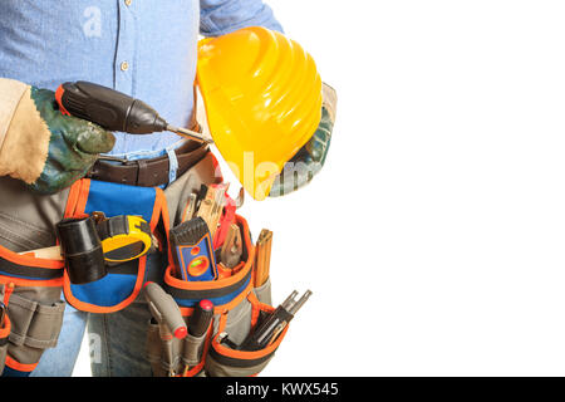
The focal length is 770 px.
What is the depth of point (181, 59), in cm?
117.9
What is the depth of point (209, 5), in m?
1.31
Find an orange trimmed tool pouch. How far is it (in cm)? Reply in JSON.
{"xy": [225, 322], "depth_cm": 130.4}
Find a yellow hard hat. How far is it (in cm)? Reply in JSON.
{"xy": [259, 102], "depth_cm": 122.1}
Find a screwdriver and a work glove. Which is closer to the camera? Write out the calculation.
Screwdriver: at (114, 111), depth ≈ 102.0 cm
Work glove: at (309, 151), depth ≈ 131.4 cm
Depths: 102.0 < 131.4
Closer to the camera: screwdriver
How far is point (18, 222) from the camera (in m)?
1.13
